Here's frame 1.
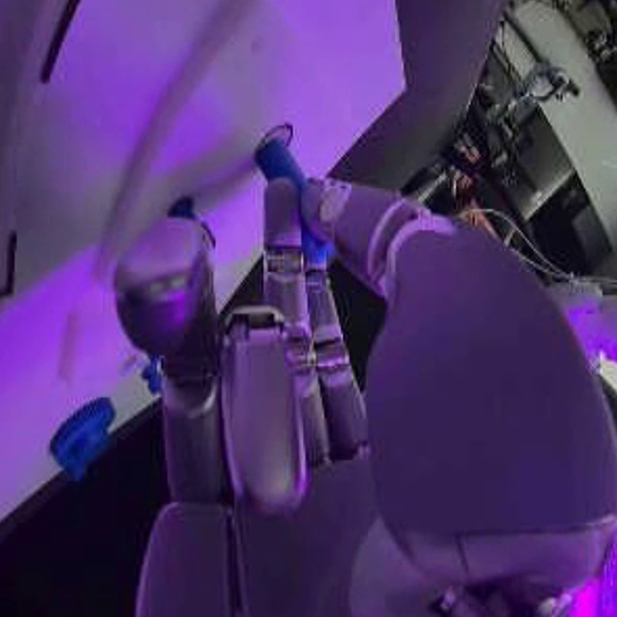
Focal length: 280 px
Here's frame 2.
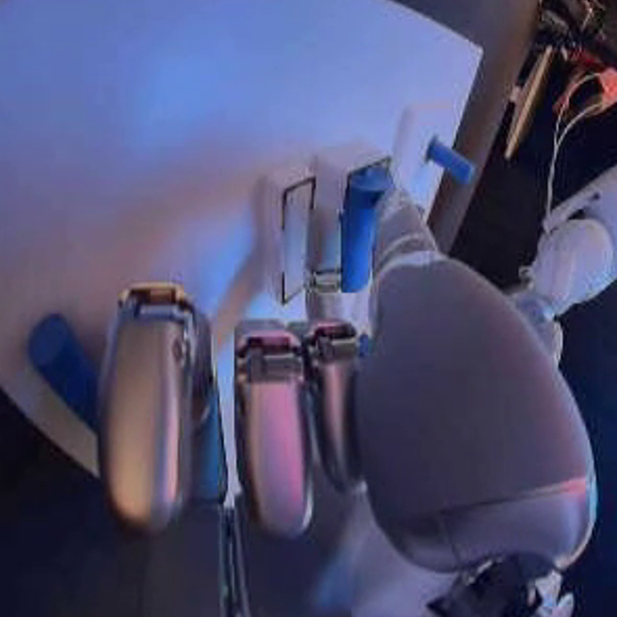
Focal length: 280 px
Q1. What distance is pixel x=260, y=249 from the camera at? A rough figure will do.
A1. The depth is 13 centimeters.

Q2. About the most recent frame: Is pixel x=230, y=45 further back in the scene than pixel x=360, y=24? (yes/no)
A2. No

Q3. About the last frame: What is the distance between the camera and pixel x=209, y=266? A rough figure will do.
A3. Maybe 12 centimeters.

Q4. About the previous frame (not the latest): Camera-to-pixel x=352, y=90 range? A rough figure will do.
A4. The depth is 15 centimeters.

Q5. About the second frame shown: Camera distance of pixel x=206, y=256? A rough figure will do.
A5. That's 11 centimeters.

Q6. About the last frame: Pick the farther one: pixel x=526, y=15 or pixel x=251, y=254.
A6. That would be pixel x=526, y=15.

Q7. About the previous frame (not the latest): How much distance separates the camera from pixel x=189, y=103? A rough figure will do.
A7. Close to 8 centimeters.

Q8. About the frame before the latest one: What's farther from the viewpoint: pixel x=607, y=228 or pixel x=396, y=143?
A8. The more distant is pixel x=607, y=228.

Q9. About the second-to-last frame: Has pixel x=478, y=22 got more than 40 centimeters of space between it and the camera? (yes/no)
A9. No

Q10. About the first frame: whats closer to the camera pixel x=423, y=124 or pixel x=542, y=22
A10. That would be pixel x=423, y=124.

